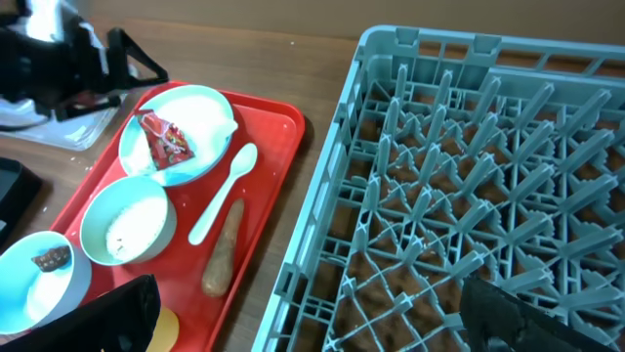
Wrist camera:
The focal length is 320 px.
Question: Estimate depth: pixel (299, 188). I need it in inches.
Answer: Roughly 17.0 in.

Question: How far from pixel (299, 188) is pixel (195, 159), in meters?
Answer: Roughly 0.158 m.

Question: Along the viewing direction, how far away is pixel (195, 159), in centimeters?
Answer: Roughly 45.9 cm.

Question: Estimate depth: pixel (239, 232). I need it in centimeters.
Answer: Roughly 41.1 cm.

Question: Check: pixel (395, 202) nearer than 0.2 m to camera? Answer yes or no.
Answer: No.

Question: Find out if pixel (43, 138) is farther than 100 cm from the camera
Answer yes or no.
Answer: No.

